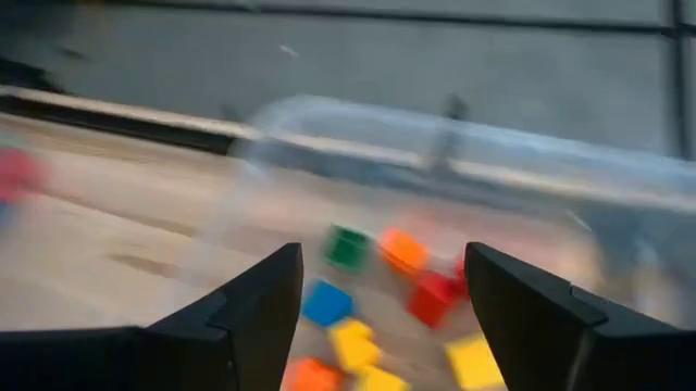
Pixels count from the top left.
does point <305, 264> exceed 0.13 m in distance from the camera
yes
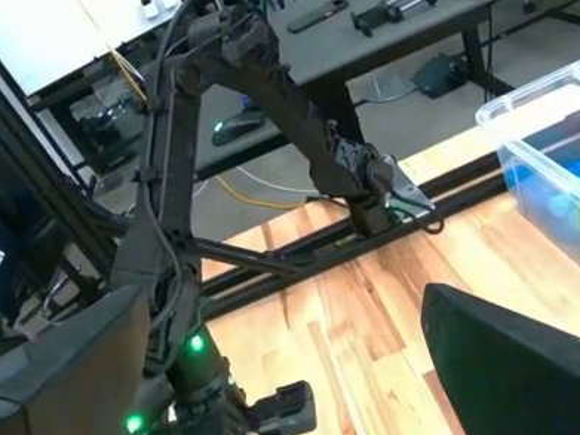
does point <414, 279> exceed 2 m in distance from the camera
no
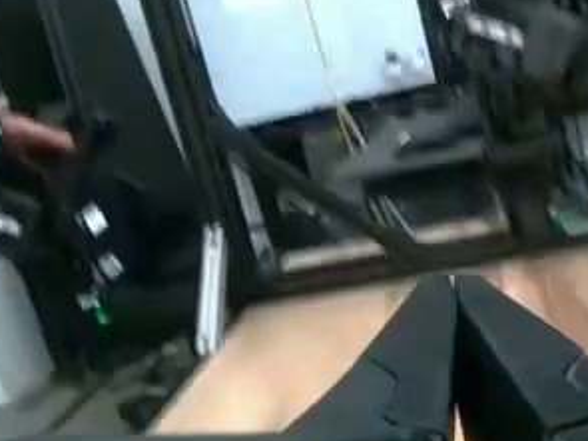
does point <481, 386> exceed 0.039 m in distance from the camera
yes
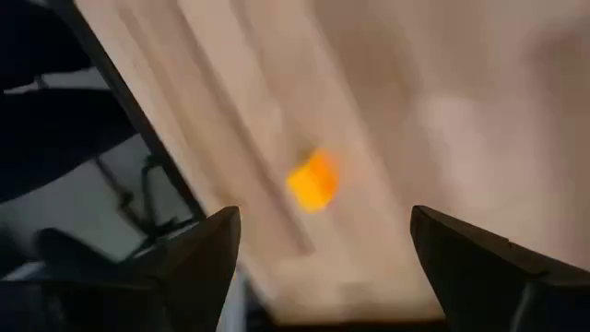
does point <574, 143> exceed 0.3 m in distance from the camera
no
